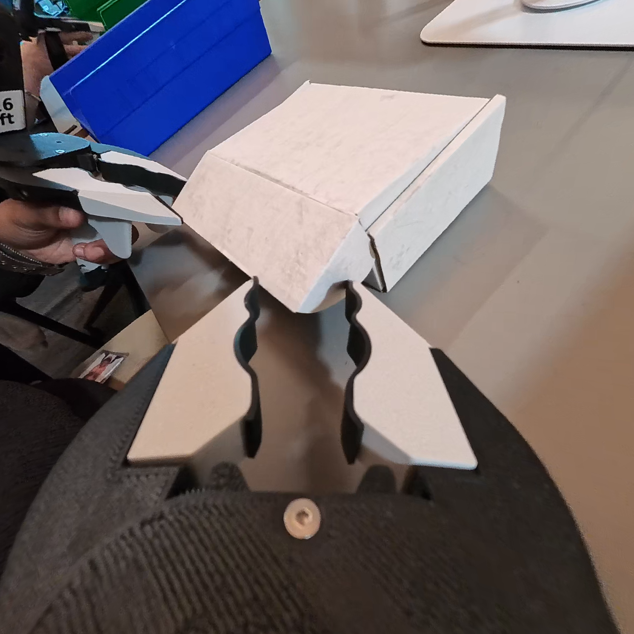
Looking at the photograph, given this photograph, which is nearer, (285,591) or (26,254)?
(285,591)

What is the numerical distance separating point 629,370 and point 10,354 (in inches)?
23.08

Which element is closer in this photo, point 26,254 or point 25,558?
point 25,558

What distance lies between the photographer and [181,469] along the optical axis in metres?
0.061

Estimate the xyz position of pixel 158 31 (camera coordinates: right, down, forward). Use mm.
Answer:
(-190, -339, 343)

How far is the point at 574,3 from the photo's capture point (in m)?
0.250

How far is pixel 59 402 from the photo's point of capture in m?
0.255

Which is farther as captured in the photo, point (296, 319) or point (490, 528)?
point (296, 319)

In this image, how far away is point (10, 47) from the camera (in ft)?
0.621

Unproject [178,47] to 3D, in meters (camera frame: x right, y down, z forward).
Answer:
(-0.176, -0.339, 0.365)

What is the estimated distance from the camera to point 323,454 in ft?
0.510

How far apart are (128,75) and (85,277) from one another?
1703 mm

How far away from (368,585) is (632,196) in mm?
226

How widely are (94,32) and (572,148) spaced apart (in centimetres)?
98.0

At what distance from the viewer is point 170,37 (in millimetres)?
353

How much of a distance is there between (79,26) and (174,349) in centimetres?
98.1

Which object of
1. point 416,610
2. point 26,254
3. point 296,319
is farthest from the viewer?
point 26,254

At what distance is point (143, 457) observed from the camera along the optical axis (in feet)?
0.203

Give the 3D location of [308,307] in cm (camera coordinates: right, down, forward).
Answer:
(-0.5, -0.5, 14.4)

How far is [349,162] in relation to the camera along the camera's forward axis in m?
0.159

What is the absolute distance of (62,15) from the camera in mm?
698

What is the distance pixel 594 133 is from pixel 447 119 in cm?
11.0

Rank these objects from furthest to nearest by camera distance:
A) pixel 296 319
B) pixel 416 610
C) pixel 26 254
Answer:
pixel 26 254
pixel 296 319
pixel 416 610
